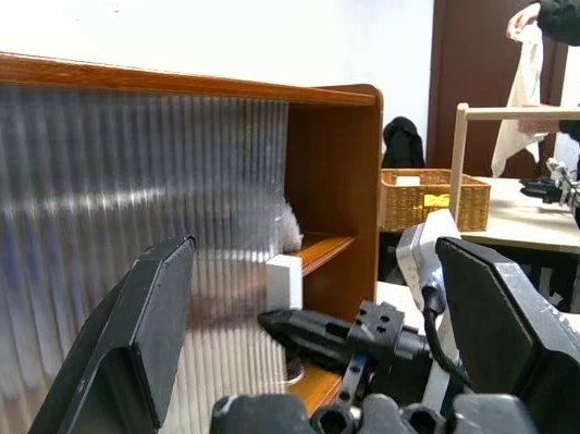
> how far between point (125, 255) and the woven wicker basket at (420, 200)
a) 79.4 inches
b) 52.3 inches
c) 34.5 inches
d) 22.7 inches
c
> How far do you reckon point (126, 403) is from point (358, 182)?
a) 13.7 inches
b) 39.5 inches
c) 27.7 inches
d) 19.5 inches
d
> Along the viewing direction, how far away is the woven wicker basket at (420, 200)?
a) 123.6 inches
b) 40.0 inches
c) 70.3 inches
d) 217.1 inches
b
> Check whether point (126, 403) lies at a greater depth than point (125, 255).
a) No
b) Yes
a
